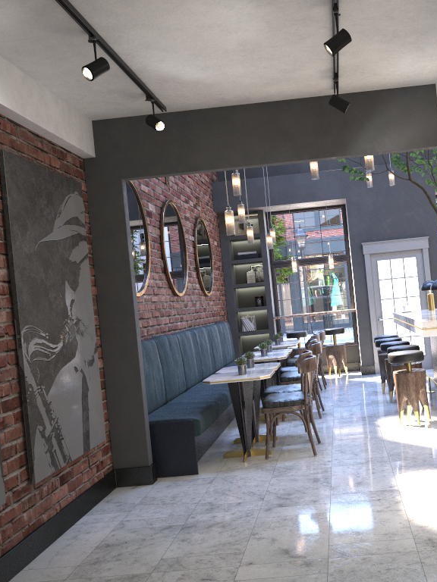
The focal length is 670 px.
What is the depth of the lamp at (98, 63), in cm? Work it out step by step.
Edge pixels: (89, 38), (107, 71)
Real size ~ 21.2 cm
Size in the image = sqrt((107 - 89)**2 + (71 - 38)**2) = 38 px
Depth = focal length * real size / size in the image = 670 * 21.2 / 38 = 373.8 cm
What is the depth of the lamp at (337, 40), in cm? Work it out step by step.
Edge pixels: (326, 51), (348, 32)
Real size ~ 15.9 cm
Size in the image = sqrt((348 - 326)**2 + (51 - 32)**2) = 29 px
Depth = focal length * real size / size in the image = 670 * 15.9 / 29 = 367.3 cm
